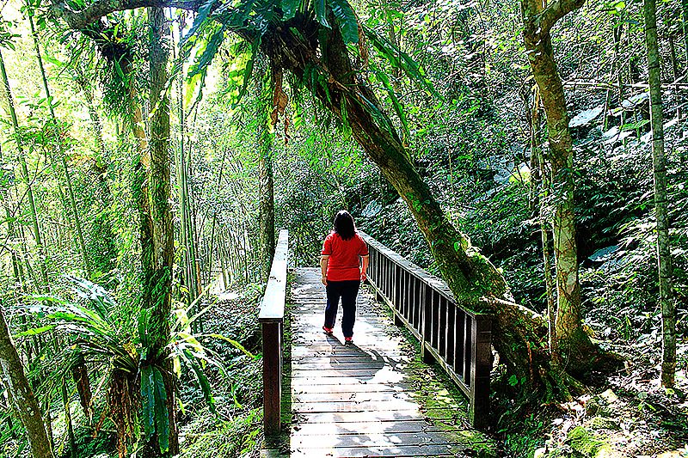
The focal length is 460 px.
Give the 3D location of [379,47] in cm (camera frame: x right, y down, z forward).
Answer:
(25, -126, 321)

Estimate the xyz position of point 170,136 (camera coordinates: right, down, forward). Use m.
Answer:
(-1.30, -0.70, 3.47)

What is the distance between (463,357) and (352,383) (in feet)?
3.25

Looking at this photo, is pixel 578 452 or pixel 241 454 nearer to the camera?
pixel 578 452

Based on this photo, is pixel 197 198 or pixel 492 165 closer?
pixel 492 165

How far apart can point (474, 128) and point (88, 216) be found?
5753 millimetres

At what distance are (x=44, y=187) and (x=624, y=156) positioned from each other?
24.9ft

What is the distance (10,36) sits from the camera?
10.6 ft

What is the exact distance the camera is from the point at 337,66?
3.23 meters

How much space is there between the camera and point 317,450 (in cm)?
290

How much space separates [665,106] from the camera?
177 inches

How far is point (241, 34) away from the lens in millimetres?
3033

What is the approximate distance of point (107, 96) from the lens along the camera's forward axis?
143 inches

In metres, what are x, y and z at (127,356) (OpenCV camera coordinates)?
(-1.43, 0.84, 3.05)

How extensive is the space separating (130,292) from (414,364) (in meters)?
2.53

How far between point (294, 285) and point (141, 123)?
4571 millimetres

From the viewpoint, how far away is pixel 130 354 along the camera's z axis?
3.07m

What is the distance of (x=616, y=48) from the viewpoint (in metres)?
3.04

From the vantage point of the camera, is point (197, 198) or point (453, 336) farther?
point (197, 198)

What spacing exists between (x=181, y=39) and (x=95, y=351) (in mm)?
2011

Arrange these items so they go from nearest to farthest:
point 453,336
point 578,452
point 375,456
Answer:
point 578,452 < point 375,456 < point 453,336

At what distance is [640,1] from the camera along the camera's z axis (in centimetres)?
250

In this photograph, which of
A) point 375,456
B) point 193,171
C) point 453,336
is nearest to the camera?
point 375,456
